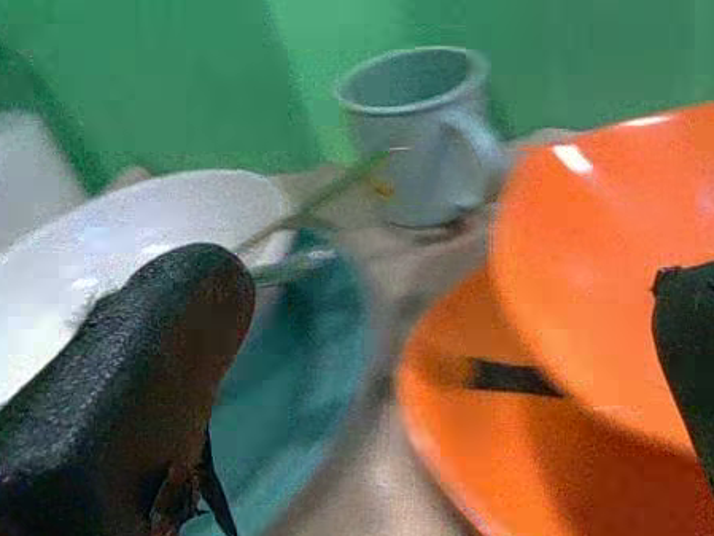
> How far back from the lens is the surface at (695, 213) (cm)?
28.3cm
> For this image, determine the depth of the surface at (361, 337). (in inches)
10.4in
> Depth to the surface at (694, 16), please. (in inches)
13.9in
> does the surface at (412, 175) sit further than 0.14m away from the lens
Yes
